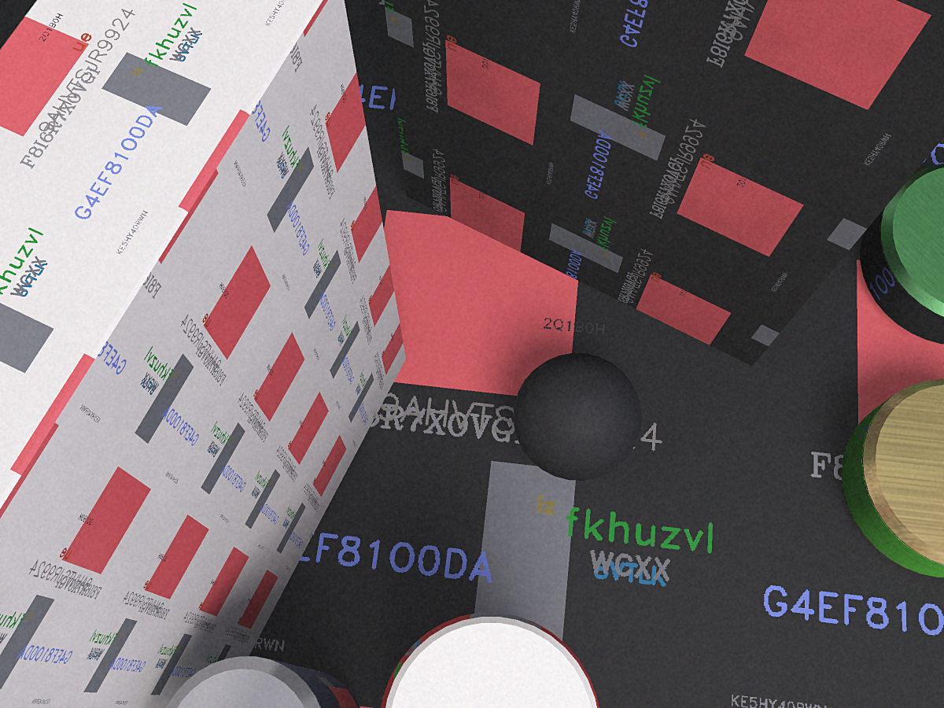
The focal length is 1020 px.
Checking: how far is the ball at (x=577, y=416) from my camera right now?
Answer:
The ball at (x=577, y=416) sits about 42.7cm away.
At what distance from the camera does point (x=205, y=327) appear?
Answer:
24.9cm.
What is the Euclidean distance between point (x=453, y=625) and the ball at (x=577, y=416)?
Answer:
Somewhere around 13.6cm.
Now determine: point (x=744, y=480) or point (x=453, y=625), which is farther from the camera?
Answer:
I'd go with point (x=744, y=480).
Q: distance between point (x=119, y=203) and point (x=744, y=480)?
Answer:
I get 34.2cm.
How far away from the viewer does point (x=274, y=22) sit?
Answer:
It's about 22.9cm away.
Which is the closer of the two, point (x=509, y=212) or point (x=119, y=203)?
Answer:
I'd say point (x=119, y=203).
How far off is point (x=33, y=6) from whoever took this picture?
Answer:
It's 23.0cm away.
